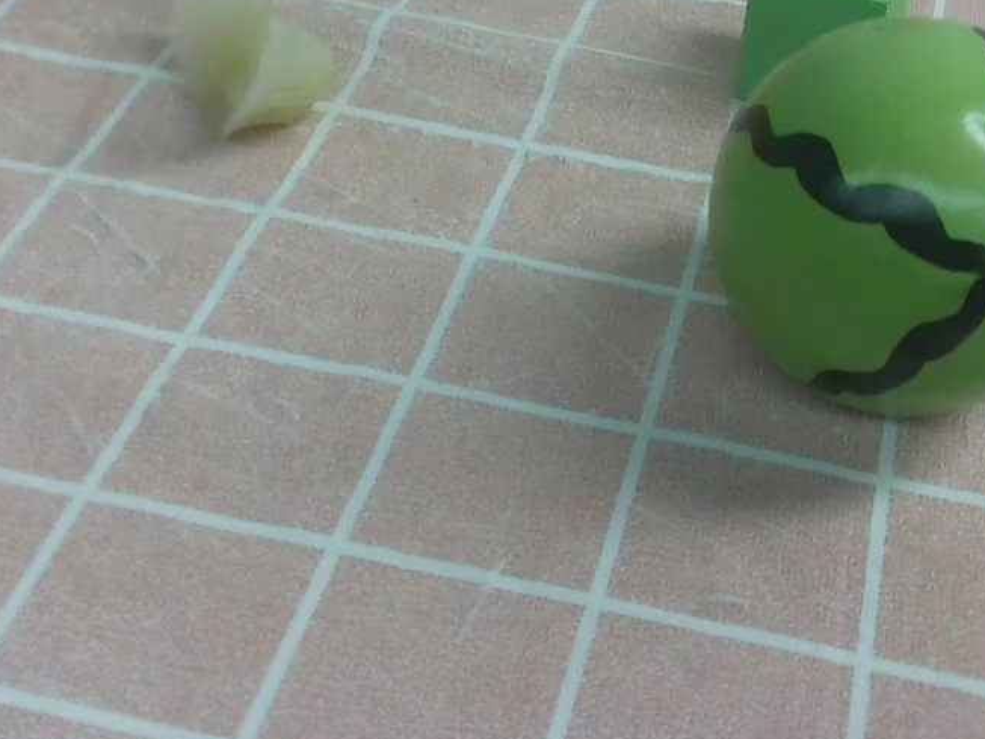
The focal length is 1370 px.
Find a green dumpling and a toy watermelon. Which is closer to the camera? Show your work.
Green dumpling: at (250, 64), depth ≈ 33.4 cm
Toy watermelon: at (908, 219), depth ≈ 22.9 cm
Compare the depths: 22.9 < 33.4
Closer to the camera: toy watermelon
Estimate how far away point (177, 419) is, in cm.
27.2
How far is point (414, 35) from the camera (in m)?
0.369
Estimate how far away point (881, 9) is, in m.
0.321
